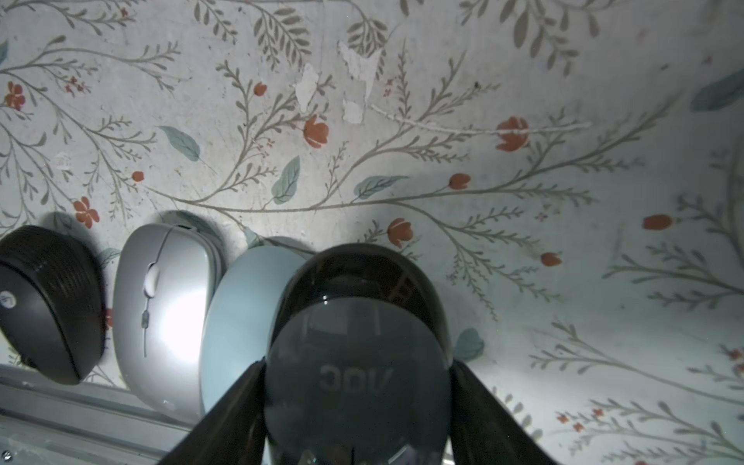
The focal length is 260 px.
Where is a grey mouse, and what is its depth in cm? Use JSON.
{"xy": [169, 273], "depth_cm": 13.2}
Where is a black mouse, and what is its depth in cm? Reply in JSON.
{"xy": [52, 347], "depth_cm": 15.0}
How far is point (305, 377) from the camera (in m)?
0.071
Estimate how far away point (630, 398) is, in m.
0.113
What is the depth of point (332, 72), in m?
0.115
